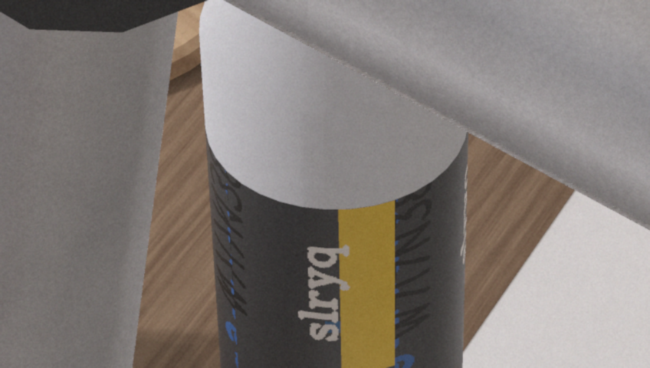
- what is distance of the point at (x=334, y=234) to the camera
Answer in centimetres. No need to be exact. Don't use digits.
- Seventy-seven centimetres.
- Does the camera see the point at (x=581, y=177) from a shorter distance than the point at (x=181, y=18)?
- Yes.
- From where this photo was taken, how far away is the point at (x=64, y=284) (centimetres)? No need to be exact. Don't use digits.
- Fifty-one centimetres.
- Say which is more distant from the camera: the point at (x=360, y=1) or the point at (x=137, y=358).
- The point at (x=137, y=358).
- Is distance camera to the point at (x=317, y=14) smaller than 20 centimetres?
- No.
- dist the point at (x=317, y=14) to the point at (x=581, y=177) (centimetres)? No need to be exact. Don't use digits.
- Five centimetres.
